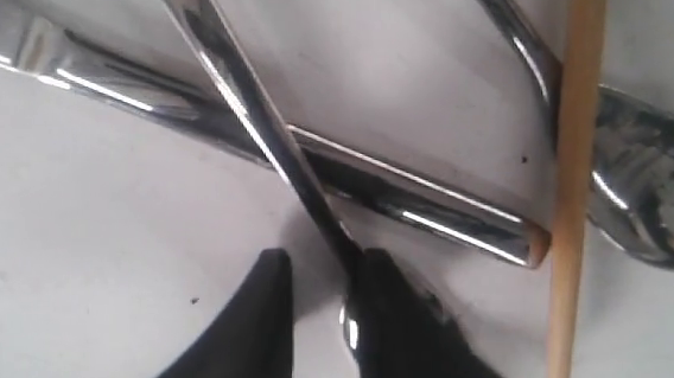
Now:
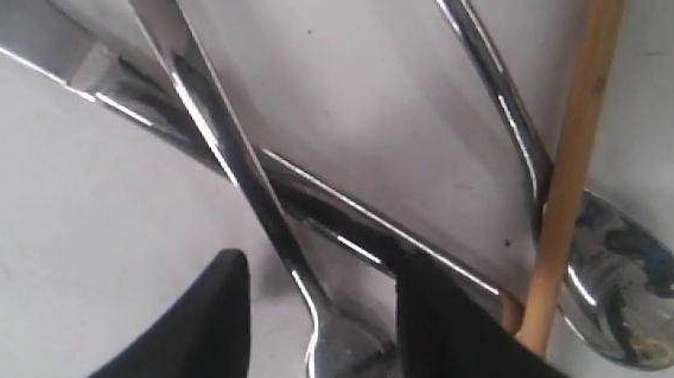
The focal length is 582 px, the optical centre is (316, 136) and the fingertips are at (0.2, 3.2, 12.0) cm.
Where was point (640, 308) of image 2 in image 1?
out of view
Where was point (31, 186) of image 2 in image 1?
[10, 186]
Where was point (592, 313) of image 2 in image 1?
[625, 218]
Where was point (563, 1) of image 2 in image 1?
out of view
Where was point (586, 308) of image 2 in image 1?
[618, 213]
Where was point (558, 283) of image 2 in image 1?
[584, 194]
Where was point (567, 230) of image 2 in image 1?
[586, 134]
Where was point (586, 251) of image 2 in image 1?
[611, 153]
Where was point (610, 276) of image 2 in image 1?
[642, 175]
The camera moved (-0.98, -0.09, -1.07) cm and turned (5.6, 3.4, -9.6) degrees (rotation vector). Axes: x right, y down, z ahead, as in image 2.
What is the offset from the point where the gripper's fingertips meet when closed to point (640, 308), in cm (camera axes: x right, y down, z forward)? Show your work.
Match in image 1: out of view, so can't triangulate
Estimated depth ≈ 12.0 cm
Right of the camera = (x - centre x) × depth / focal length = (640 - 316) × 12.0 / 582 = 6.7 cm
Down from the camera = (y - centre y) × depth / focal length = (308 - 136) × 12.0 / 582 = 3.5 cm
From the fingertips = (right, down, depth) - fingertips = (6.7, 3.5, 12.0) - (0.2, 3.2, 12.0) = (6.5, 0.3, 0.0) cm
Between the fingers? no
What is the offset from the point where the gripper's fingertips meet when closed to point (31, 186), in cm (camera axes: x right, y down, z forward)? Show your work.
Match in image 1: (10, 186)
Lens distortion: small
Without the rotation = (10, 186) rotated by (-5.6, -3.4, 9.6) degrees = (-48, 189)
Parallax in x = -48 - 31 = -79 px
Pixels from centre = -48 - 316 = -364 px
Depth = (focal length × move right - pixels from centre × move ahead) / parallax = (582 × (-0.98) - (-364) × (-1.07)) / (-79) = (-570.36 - 389.48) / (-79) = -959.84 / (-79) = 12.1 cm
Right of the camera = (x - centre x) × depth / focal length = (31 - 316) × 12.1 / 582 = -5.9 cm
Down from the camera = (y - centre y) × depth / focal length = (186 - 136) × 12.1 / 582 = 1.0 cm
From the fingertips = (right, down, depth) - fingertips = (-5.9, 1.0, 12.1) - (0.2, 3.2, 12.0) = (-6.1, -2.2, 0.1) cm
Between the fingers? no
